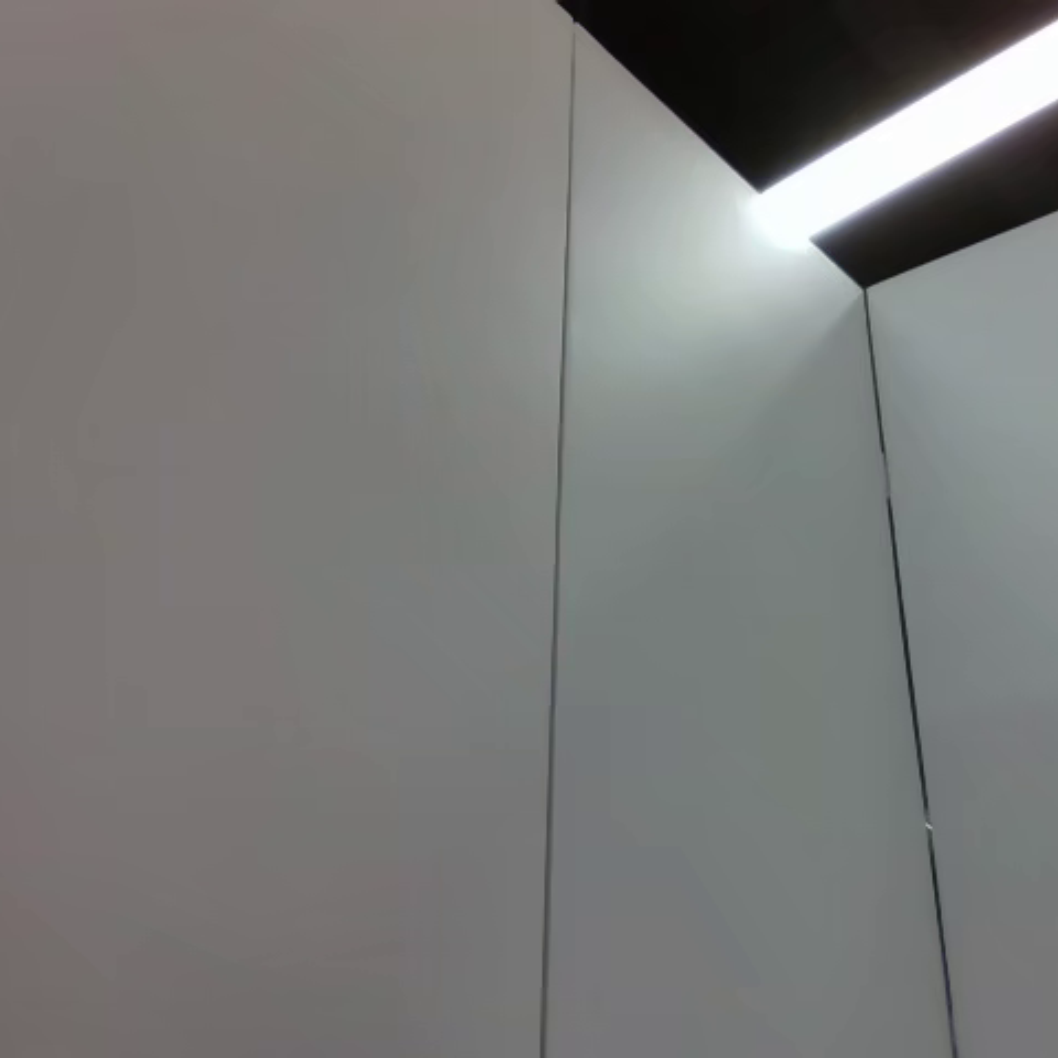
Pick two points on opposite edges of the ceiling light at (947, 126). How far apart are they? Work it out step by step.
Actual size ≈ 12.3 cm
Edges: (931, 96), (962, 152)
Size in the image = √((962 − 931)² + (152 − 96)²) = 64 px
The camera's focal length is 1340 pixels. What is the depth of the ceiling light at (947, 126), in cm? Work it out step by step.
Distance from the camera = focal length × actual size ÷ size in the image = 1340 × 12.3 ÷ 64 = 257.5 cm
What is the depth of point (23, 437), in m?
0.505
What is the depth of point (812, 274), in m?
1.121
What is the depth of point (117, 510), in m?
0.527
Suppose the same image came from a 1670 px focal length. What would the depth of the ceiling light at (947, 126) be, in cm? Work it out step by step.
Distance from the camera = focal length × actual size ÷ size in the image = 1670 × 12.3 ÷ 64 = 321.0 cm
